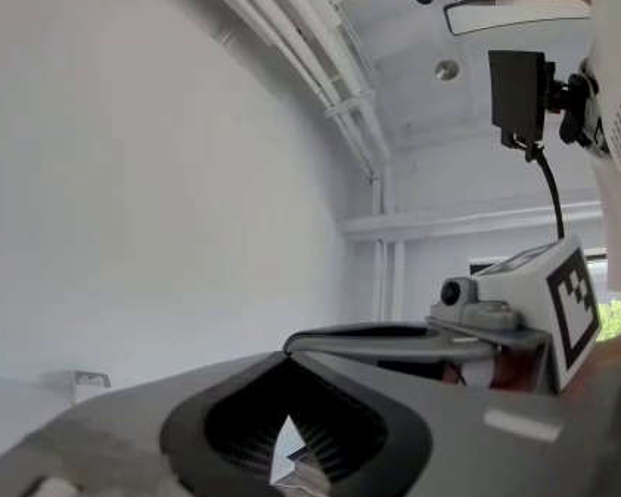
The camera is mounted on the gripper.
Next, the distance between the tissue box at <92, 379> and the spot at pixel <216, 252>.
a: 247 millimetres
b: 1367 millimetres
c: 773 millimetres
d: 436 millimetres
c
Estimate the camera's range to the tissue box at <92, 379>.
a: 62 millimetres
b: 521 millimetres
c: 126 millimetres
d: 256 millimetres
b
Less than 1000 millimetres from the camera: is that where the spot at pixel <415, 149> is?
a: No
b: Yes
a
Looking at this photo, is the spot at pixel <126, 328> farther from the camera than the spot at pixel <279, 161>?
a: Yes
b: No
b
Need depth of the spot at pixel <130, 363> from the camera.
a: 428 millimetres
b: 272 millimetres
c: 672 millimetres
c
